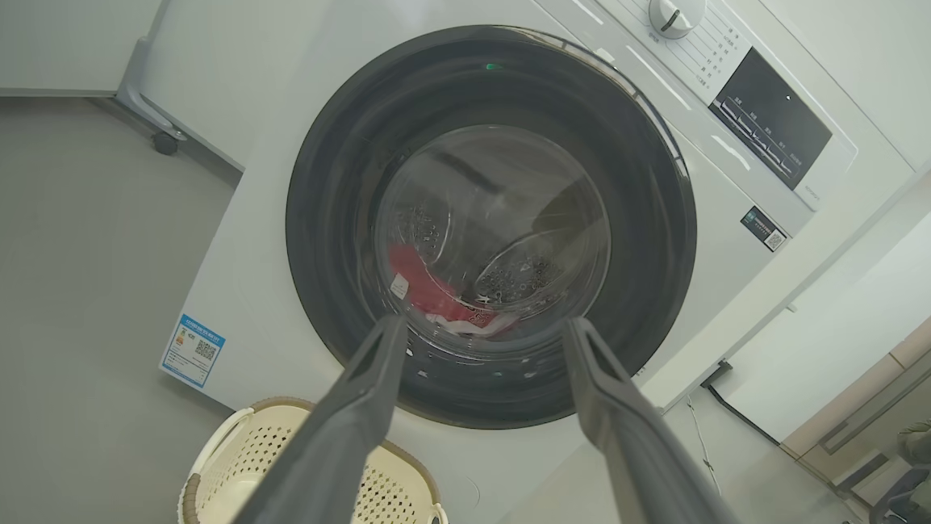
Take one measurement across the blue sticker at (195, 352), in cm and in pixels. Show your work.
Real size ≈ 6.0 cm
Opposite edges: (172, 341), (215, 362)
Size in pixels = √((215 - 172)² + (362 - 341)²) = 48 px
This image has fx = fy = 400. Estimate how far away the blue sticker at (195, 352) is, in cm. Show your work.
Depth = focal length · real size / size in pixels = 400 · 6.0 / 48 = 50.0 cm
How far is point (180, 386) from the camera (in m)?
0.523
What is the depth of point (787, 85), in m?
0.356
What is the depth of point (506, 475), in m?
0.541
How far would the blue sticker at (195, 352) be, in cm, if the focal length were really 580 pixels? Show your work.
Depth = focal length · real size / size in pixels = 580 · 6.0 / 48 = 72.5 cm
